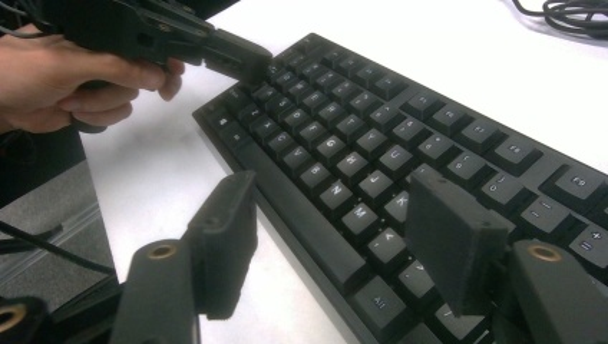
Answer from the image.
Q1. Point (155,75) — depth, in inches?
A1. Looks like 8.0 in.

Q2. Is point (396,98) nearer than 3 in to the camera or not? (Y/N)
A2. N

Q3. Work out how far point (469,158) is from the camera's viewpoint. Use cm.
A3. 15.4 cm, roughly.

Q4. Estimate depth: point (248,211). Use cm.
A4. Maybe 8.6 cm.

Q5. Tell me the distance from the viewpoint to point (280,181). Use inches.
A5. Around 7.2 in.

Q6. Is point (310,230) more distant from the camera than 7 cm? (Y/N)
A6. Y

